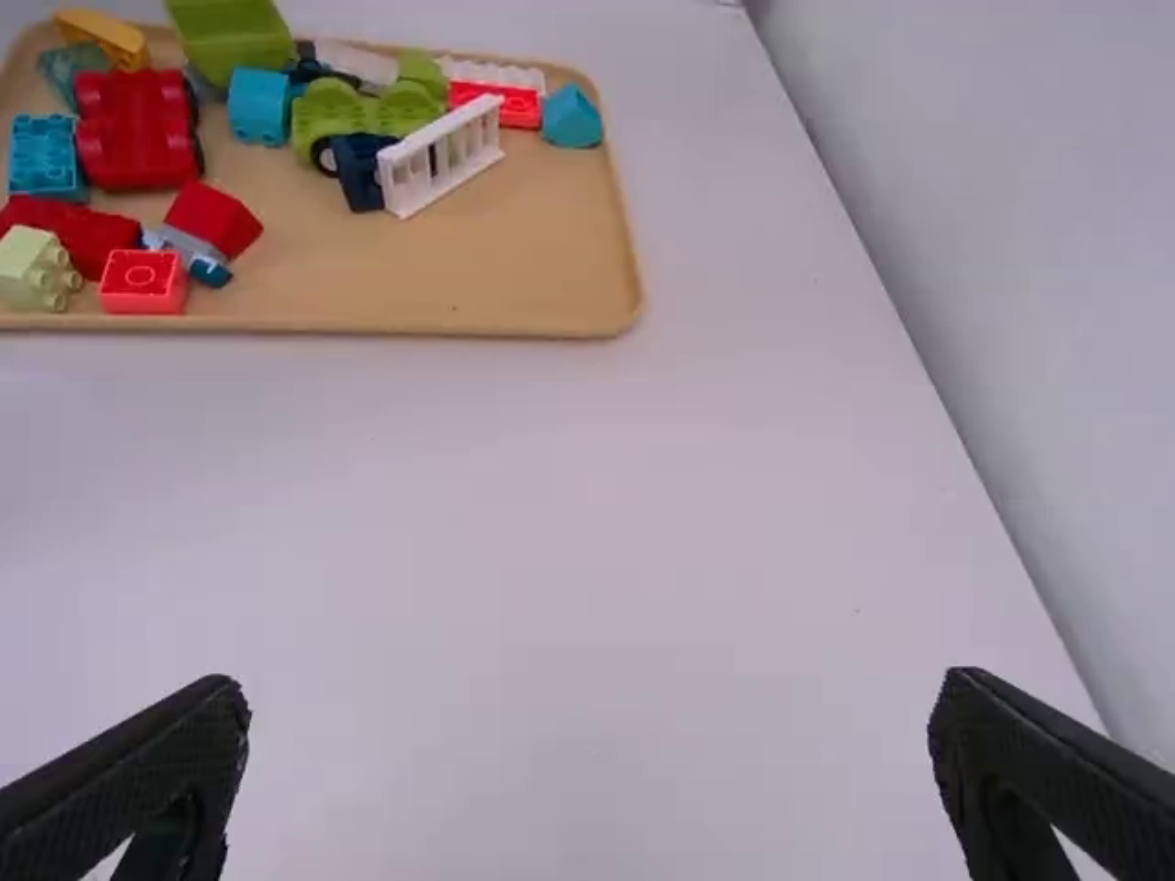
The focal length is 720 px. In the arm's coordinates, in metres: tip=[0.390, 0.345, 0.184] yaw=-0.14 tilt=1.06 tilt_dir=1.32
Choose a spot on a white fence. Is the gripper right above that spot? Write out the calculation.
White fence: at (441, 158)
Going straight down, the gripper lands at: (486, 858)
Error right in the image: about -0.059 m
Error up in the image: about 0.373 m
Image right, in the arm's axes = (cos(yaw), sin(yaw)) = (cos(-0.14), sin(-0.14)) = (0.990, -0.140)
Image up, in the arm's axes = (-sin(yaw), cos(yaw)) = (0.140, 0.990)
Move = error right * image right + error up * image up = -0.059 * (0.990, -0.140) + 0.373 * (0.140, 0.990) = (-0.006, 0.378) m
New position = tip + move = (0.390, 0.345) + (-0.006, 0.378) = (0.384, 0.723) m
Distance to move = sqrt((-0.006)^2 + 0.378^2) = 0.378 m
Lined up (within 0.02 m)? 0.378 >= 0.02, so no
